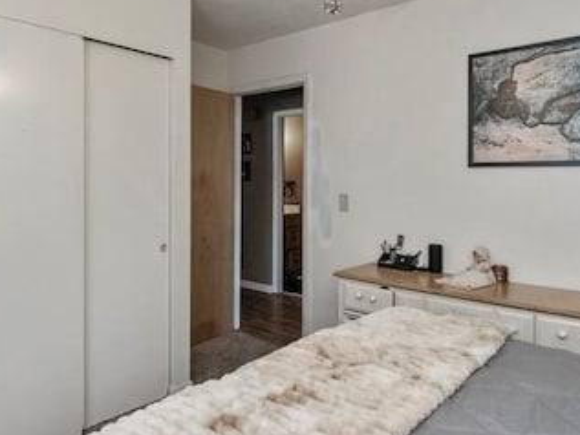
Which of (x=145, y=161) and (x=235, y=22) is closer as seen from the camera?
(x=145, y=161)

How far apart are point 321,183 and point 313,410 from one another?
244 centimetres

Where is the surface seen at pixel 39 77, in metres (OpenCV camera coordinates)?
(-1.23, -0.68, 2.02)

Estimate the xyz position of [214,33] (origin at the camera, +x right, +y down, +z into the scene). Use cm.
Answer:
(-62, -149, 346)

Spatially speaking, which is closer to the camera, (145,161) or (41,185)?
(41,185)

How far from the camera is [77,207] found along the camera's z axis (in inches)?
87.3

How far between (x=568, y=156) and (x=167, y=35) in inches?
91.3

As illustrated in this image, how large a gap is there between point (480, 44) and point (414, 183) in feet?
3.01

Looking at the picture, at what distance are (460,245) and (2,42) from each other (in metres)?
2.73

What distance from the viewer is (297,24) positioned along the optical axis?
10.9 feet

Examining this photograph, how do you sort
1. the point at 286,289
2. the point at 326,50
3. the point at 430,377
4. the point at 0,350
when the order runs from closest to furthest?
the point at 430,377, the point at 0,350, the point at 326,50, the point at 286,289

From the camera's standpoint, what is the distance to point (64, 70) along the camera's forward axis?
2112mm

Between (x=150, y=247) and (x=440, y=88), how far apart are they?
205 centimetres

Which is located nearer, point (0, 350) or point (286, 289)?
point (0, 350)

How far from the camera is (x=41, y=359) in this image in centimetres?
212

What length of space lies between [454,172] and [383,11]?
47.5 inches

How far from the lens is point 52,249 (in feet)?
6.98

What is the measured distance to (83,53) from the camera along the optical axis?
2187mm

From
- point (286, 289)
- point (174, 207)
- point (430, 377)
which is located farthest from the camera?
point (286, 289)

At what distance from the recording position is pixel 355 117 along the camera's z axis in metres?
3.27

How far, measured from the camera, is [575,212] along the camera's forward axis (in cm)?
254

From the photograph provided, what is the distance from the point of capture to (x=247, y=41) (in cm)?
368

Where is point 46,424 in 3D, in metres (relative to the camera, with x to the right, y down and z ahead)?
(-1.21, 1.01, 2.17)
